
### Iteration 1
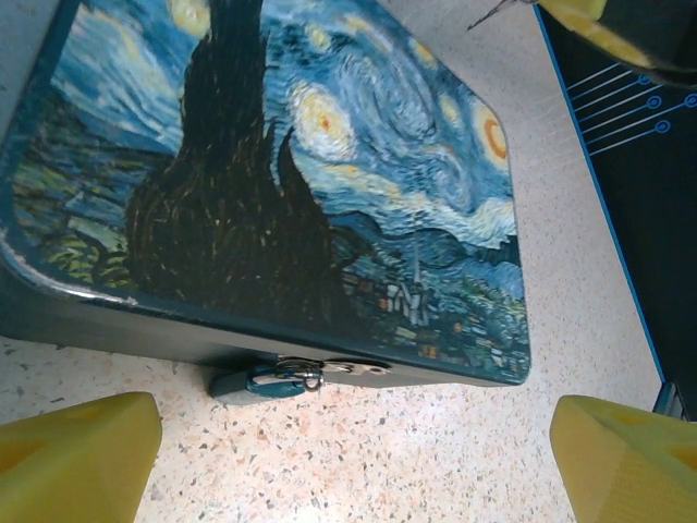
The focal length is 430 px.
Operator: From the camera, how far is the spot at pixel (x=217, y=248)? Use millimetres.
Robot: 85 millimetres
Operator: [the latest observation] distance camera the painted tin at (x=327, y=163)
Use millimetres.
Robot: 113 millimetres
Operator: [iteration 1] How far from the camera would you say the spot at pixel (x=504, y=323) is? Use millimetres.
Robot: 160 millimetres

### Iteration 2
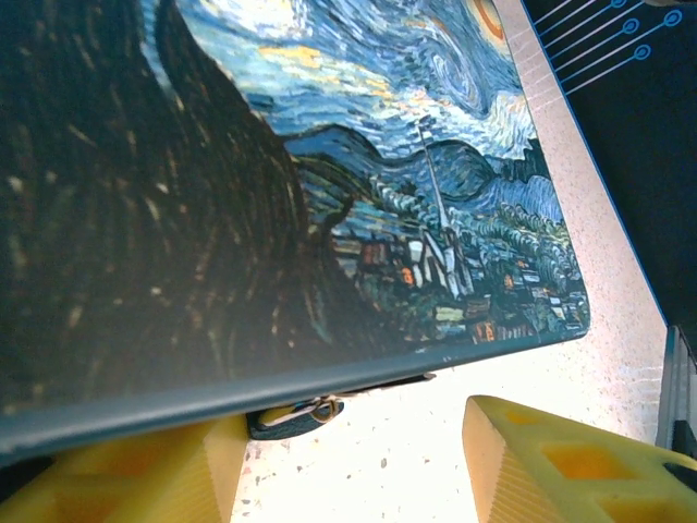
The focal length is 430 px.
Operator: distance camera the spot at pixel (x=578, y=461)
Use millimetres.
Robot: 71 millimetres

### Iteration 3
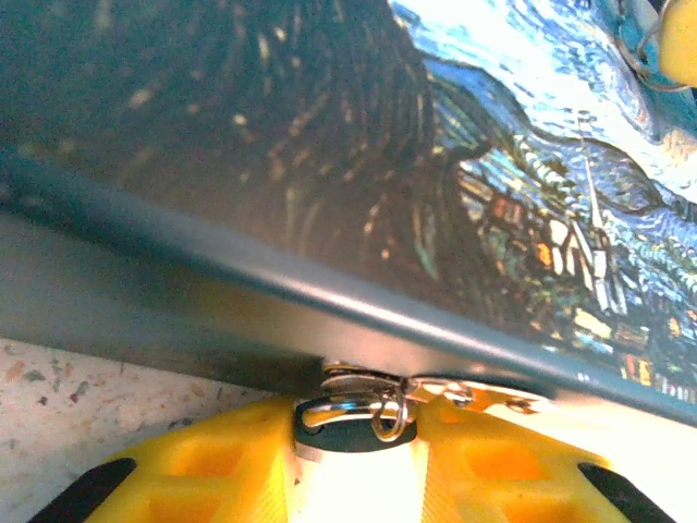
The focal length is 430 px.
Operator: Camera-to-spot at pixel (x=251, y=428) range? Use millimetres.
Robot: 74 millimetres
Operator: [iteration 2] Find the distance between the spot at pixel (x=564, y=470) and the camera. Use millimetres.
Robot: 71 millimetres
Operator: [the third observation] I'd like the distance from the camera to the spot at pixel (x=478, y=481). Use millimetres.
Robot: 58 millimetres
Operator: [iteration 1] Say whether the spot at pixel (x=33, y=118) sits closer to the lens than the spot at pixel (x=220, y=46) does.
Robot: yes
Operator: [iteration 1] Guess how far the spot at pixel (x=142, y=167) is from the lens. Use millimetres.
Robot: 78 millimetres
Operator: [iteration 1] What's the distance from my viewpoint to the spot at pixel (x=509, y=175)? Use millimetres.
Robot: 197 millimetres
